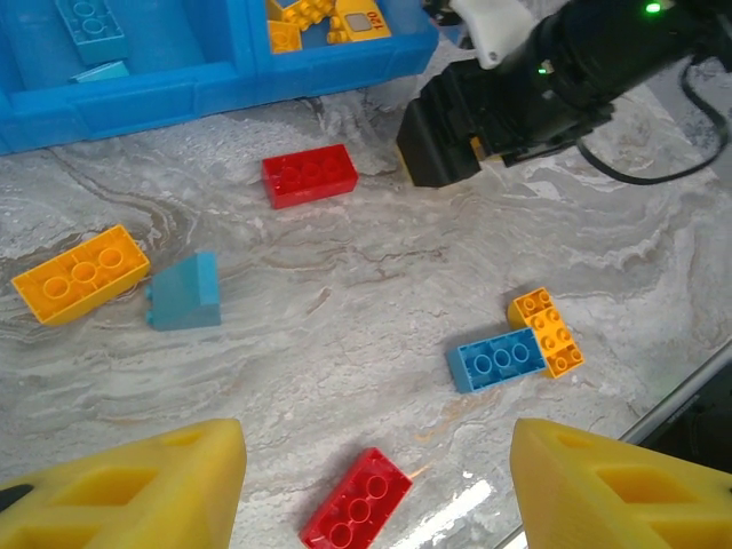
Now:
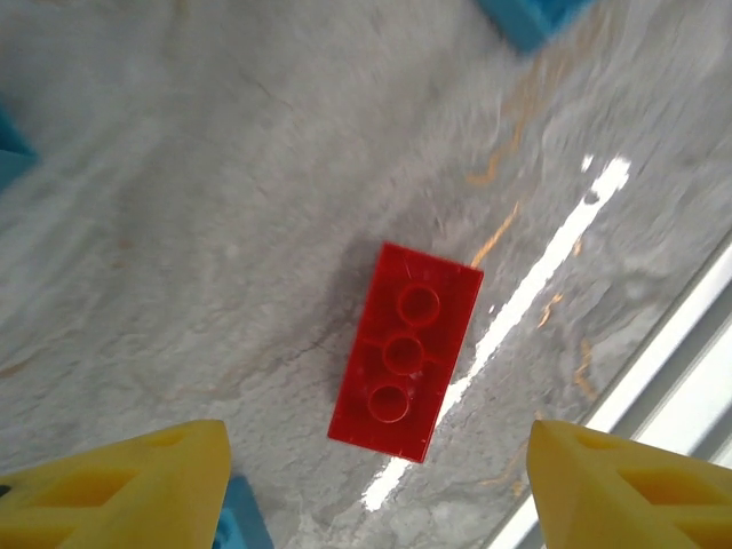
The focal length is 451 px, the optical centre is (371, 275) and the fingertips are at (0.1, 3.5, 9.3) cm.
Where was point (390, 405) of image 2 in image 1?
[341, 537]
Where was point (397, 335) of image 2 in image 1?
[359, 499]
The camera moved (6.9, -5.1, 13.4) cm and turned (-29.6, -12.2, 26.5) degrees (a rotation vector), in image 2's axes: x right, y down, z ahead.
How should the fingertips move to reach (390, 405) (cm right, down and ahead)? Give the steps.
In image 1: (341, 537)
Lens distortion: small
Corrected for the turn = (341, 537) rotated by (29.6, 12.2, -26.5) degrees = (491, 256)
Disparity in y = 256 - 405 = -149 px
Pixels from centre = 256 - 275 = -19 px
Depth = (focal length · move down - pixels from centre · move ahead) / disparity = (451 · (-5.1) - (-19) · 13.4) / (-149) = (-2300.1 - (-254.6)) / (-149) = -2045.5 / (-149) = 13.7 cm
Right of the camera = (x - centre x) · depth / focal length = (390 - 371) · 13.7 / 451 = 0.6 cm
Down from the camera = (y - centre y) · depth / focal length = (405 - 275) · 13.7 / 451 = 3.9 cm
From the fingertips = (right, down, depth) - fingertips = (0.6, 3.9, 13.7) - (0.1, 3.5, 9.3) = (0.5, 0.4, 4.4) cm
Between the fingers? no
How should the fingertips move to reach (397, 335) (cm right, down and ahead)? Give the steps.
In image 1: (359, 499)
Lens distortion: small
Corrected for the turn = (359, 499) rotated by (29.6, 12.2, -26.5) degrees = (495, 221)
Disparity in y = 221 - 335 = -114 px
Pixels from centre = 221 - 275 = -54 px
Depth = (focal length · move down - pixels from centre · move ahead) / disparity = (451 · (-5.1) - (-54) · 13.4) / (-114) = (-2300.1 - (-723.6)) / (-114) = -1576.5 / (-114) = 13.8 cm
Right of the camera = (x - centre x) · depth / focal length = (397 - 371) · 13.8 / 451 = 0.8 cm
Down from the camera = (y - centre y) · depth / focal length = (335 - 275) · 13.8 / 451 = 1.8 cm
From the fingertips = (right, down, depth) - fingertips = (0.8, 1.8, 13.8) - (0.1, 3.5, 9.3) = (0.7, -1.7, 4.5) cm
Between the fingers? no
